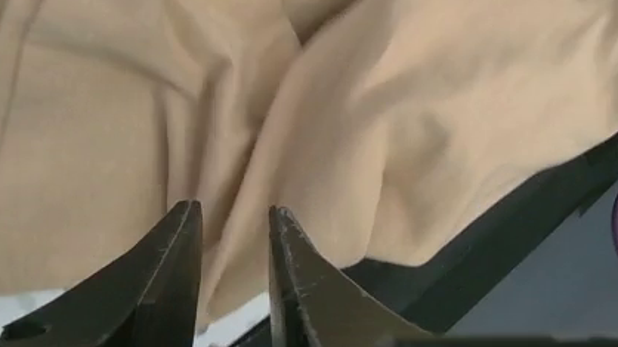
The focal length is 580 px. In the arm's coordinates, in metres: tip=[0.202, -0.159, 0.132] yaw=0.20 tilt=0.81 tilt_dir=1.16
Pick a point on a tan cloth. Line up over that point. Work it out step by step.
Tan cloth: at (178, 33)
Where the gripper would land: (95, 122)
Error right in the image ≈ 0.034 m
Error up in the image ≈ 0.039 m
Image right, in the arm's axes = (cos(yaw), sin(yaw)) = (cos(0.20), sin(0.20)) = (0.980, 0.199)
Image up, in the arm's axes = (-sin(yaw), cos(yaw)) = (-0.199, 0.980)
Move = error right * image right + error up * image up = 0.034 * (0.980, 0.199) + 0.039 * (-0.199, 0.980) = (0.026, 0.045) m
Target = tip + move = (0.202, -0.159) + (0.026, 0.045) = (0.228, -0.114) m
Length of the move = sqrt(0.026^2 + 0.045^2) = 0.052 m
Lined up before moving (within 0.02 m)? 0.052 >= 0.02, so no
